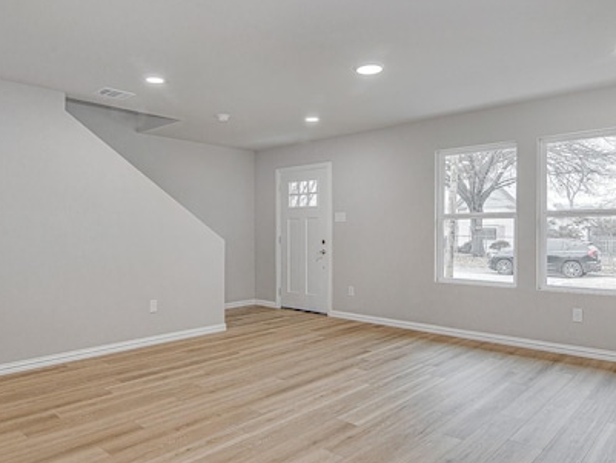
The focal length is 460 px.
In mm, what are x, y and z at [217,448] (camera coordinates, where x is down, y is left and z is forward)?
(1191, 505, 2550)

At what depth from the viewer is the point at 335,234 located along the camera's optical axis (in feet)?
21.0

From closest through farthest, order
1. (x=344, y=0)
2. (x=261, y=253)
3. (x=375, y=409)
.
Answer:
(x=344, y=0), (x=375, y=409), (x=261, y=253)

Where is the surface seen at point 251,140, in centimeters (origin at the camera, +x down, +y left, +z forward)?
(-130, 82, 653)

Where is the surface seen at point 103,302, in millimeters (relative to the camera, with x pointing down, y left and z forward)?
(682, 1991, 4409)

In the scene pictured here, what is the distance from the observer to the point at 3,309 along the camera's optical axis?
12.4ft

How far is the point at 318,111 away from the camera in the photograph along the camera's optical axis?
499 cm

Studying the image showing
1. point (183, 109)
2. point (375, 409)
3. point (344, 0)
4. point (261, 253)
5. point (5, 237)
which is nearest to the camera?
point (344, 0)

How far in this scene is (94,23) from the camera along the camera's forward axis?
2.84 m

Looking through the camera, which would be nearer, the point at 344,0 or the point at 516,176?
the point at 344,0

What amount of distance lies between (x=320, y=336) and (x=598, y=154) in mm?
3303

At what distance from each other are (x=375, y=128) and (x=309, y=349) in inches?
114

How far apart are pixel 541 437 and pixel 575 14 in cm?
250

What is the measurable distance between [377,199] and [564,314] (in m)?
2.41

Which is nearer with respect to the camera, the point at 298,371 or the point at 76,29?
the point at 76,29

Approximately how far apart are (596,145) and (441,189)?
155cm

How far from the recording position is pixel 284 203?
277 inches

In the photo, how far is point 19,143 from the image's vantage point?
387cm

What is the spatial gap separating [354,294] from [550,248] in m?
2.44

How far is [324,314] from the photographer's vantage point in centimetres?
652

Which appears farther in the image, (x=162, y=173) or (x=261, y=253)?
(x=261, y=253)

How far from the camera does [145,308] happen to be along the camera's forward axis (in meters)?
4.74

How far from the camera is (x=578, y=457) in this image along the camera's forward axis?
8.37 ft
